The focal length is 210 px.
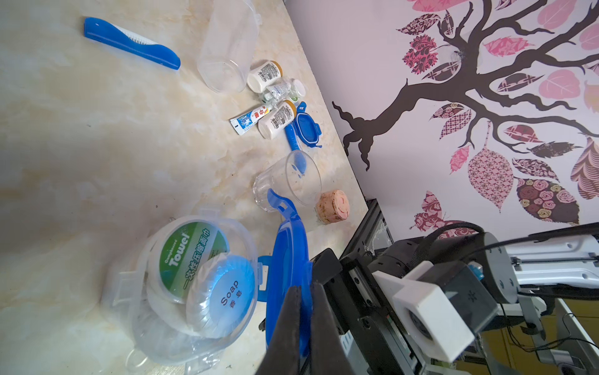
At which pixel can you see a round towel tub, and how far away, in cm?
(186, 253), 12.3 cm

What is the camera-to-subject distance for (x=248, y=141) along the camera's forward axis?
37.9 cm

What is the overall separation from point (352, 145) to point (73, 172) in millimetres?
693

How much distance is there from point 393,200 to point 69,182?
2.511 feet

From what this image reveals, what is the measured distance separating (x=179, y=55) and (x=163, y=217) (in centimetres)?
23.2

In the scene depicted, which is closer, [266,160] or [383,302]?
[383,302]

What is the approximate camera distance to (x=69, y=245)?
183 mm

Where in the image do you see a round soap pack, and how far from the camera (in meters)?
[227, 292], 0.127 meters

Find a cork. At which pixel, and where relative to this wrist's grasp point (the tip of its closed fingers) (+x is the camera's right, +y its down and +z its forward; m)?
(334,206), offset (0.050, -0.012, 0.227)

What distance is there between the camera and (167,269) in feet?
0.371

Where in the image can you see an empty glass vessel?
[292, 181]

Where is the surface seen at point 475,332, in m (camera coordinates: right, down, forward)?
(0.096, 0.079, 0.116)

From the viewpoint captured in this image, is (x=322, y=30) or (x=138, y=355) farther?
(x=322, y=30)

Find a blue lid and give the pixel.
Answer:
(289, 256)

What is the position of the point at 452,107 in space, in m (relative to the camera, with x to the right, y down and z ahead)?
(0.412, -0.183, 0.574)

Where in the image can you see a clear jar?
(143, 337)

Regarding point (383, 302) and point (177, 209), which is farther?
point (177, 209)

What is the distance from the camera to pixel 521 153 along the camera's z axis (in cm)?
52.9

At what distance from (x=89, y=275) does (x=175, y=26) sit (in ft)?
1.098

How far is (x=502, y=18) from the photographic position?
0.477 metres

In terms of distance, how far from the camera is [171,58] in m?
0.296

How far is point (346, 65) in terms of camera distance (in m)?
0.681

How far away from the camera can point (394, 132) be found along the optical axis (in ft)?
2.194
